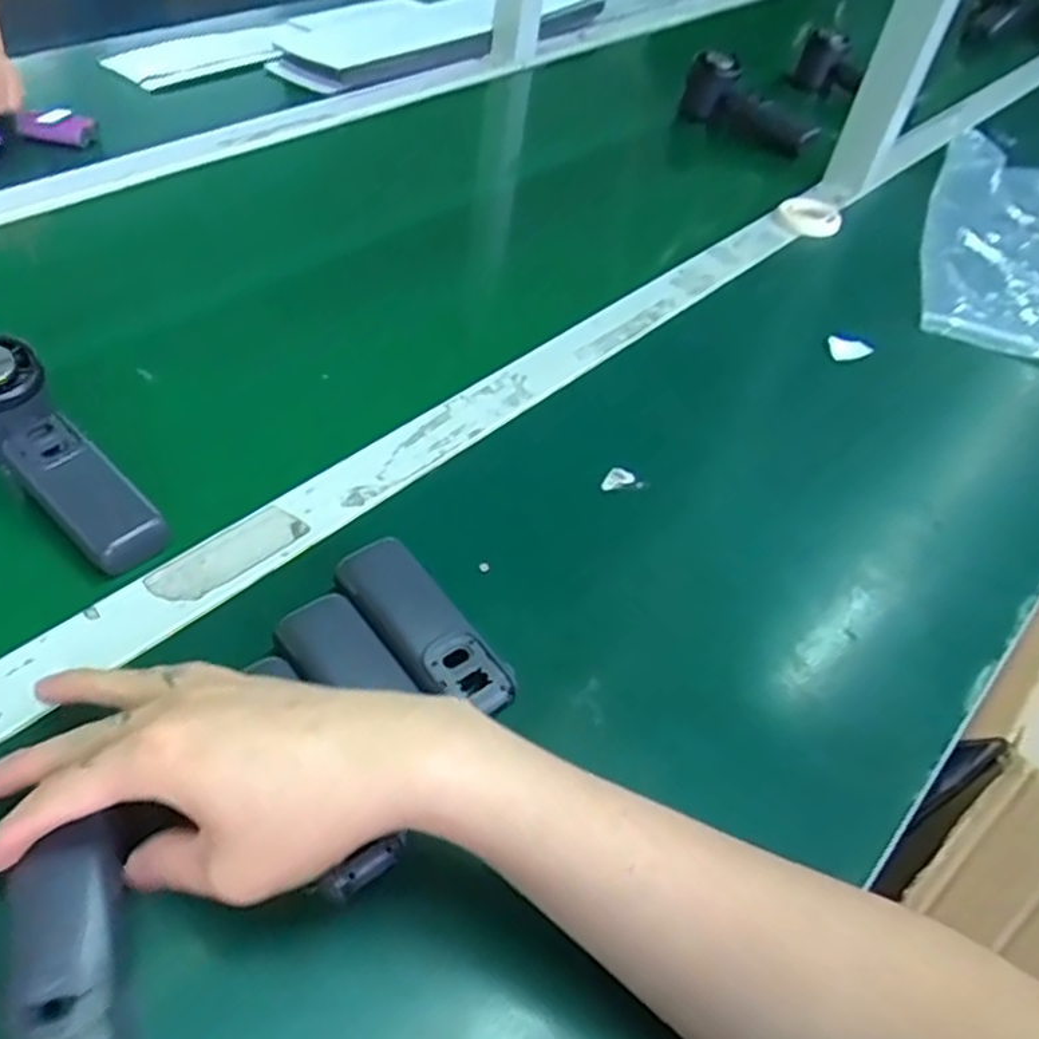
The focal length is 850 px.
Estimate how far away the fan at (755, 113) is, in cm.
92.5
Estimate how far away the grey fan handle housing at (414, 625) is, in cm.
41.8
